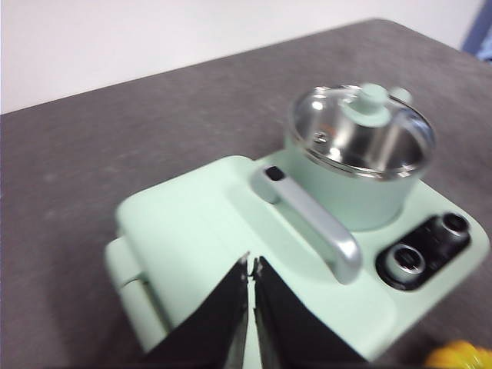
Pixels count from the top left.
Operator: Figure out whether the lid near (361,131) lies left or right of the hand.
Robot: right
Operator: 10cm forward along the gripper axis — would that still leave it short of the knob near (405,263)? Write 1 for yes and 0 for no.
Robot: 1
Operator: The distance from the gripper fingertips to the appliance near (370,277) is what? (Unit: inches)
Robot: 8.8in
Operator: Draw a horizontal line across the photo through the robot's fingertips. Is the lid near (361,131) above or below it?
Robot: above
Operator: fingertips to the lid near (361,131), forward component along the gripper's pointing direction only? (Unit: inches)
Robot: 10.0in
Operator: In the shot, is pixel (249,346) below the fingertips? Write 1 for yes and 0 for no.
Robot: 1
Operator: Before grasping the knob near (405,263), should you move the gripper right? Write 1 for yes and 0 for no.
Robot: 1
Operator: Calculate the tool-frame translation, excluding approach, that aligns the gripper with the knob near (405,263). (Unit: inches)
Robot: 5.8in to the right, 4.7in down
